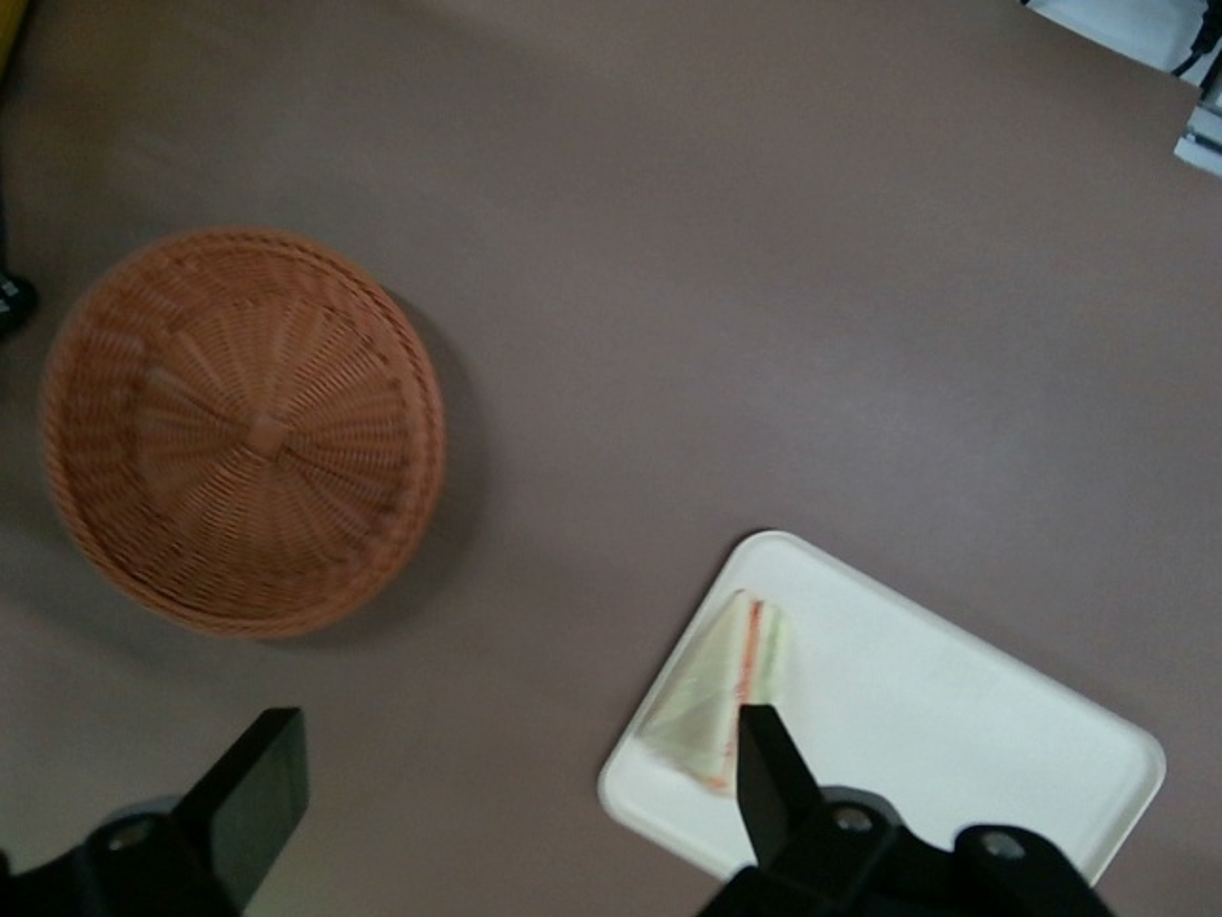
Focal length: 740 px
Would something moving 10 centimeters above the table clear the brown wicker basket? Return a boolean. true
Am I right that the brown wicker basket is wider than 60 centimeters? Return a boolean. false
